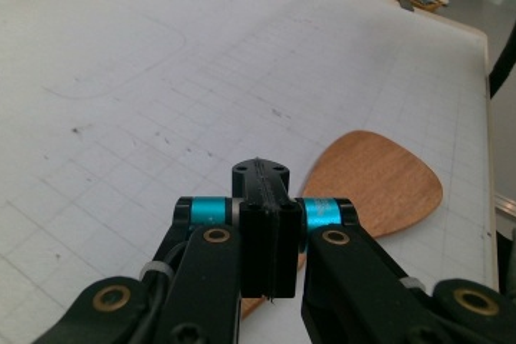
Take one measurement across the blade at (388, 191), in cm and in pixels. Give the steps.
True span ≈ 7.5 cm
Endpoints: (323, 155), (429, 214)
Span in pixels = sqrt((429 - 323)^2 + (214 - 155)^2) = 121 px
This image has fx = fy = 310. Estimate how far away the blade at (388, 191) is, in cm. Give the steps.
Distance from the camera = focal length * true span / span in pixels = 310 * 7.5 / 121 = 19.2 cm
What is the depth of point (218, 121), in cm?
23.0
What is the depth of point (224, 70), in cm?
27.6
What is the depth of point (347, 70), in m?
0.313
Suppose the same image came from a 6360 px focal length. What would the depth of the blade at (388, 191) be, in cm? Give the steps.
Distance from the camera = focal length * true span / span in pixels = 6360 * 7.5 / 121 = 394.2 cm
